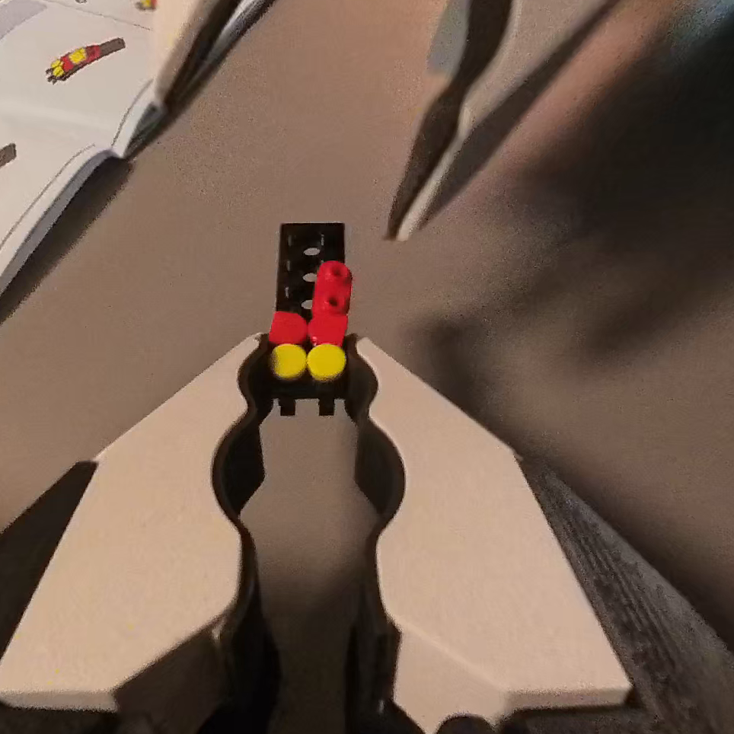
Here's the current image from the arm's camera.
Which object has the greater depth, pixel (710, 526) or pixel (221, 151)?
Pixel (221, 151).
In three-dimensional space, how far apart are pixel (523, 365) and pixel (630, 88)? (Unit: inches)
5.7 in.
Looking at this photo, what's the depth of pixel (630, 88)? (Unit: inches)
10.5 in.
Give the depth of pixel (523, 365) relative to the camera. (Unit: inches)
7.6 in.
